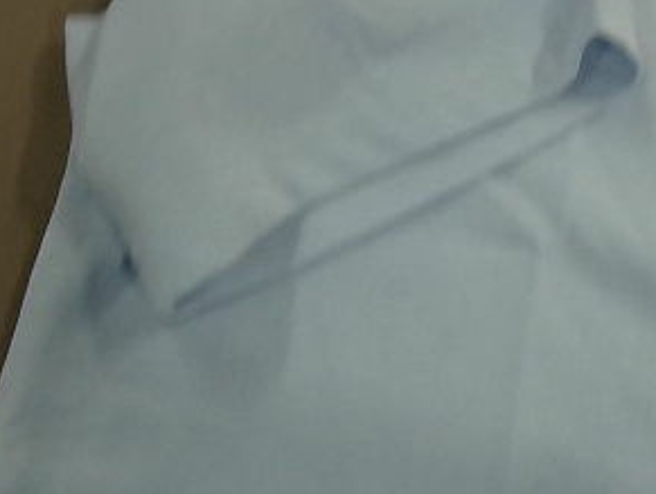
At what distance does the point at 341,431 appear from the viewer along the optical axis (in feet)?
0.93

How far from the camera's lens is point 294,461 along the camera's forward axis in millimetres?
279

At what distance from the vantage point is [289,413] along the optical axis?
28.1cm

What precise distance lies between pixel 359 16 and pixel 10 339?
0.435ft

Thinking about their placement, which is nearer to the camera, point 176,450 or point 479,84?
point 176,450

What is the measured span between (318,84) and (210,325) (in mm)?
75

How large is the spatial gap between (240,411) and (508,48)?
0.444ft

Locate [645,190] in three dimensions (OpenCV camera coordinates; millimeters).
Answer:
(98, -17, 319)

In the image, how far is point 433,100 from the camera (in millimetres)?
307

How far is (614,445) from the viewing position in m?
0.30

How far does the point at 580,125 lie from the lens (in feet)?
1.04

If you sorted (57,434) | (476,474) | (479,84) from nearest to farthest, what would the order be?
(57,434) < (476,474) < (479,84)

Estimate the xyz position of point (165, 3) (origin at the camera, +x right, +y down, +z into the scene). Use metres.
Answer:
(-0.045, -0.067, 0.293)

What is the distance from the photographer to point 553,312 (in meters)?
0.30

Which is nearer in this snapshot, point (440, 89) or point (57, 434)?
point (57, 434)

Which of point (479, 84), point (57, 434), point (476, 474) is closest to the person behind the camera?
point (57, 434)

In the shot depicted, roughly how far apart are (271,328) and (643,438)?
0.11 metres

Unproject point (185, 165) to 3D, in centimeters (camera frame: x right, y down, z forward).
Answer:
(-3.8, -2.2, 28.4)

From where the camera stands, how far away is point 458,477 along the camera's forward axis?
11.34 inches

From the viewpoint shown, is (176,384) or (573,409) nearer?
(176,384)

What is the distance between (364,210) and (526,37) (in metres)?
0.08

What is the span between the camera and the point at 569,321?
0.30m

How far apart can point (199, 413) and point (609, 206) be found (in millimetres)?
137
